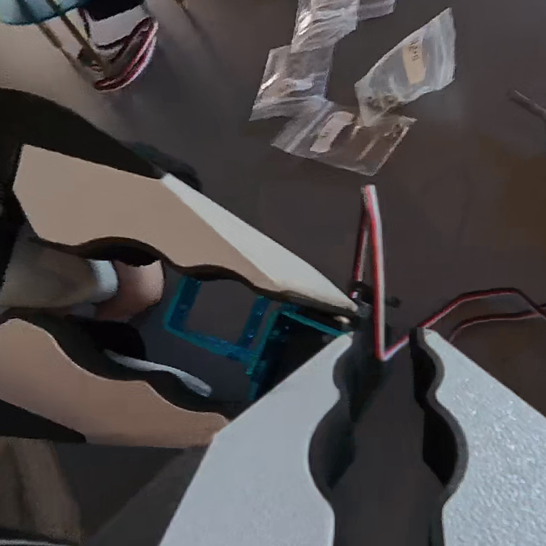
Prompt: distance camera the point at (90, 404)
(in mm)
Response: About 170 mm from the camera.

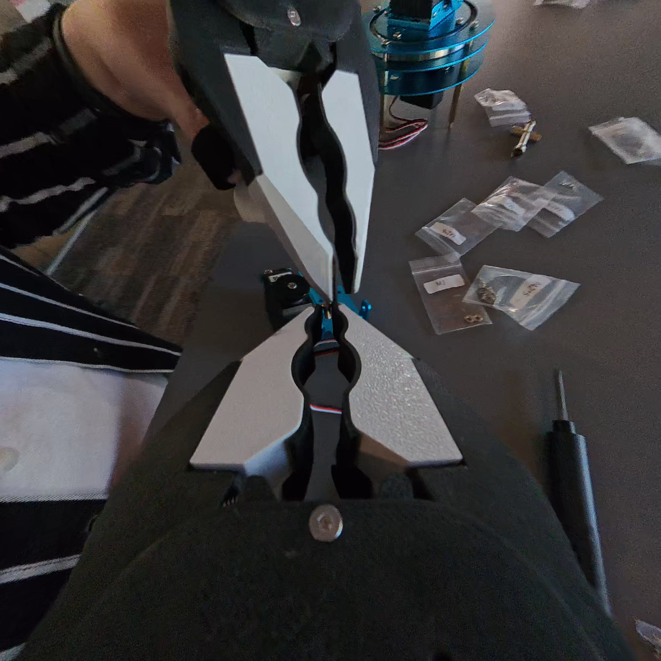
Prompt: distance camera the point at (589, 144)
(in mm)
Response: About 254 mm from the camera.

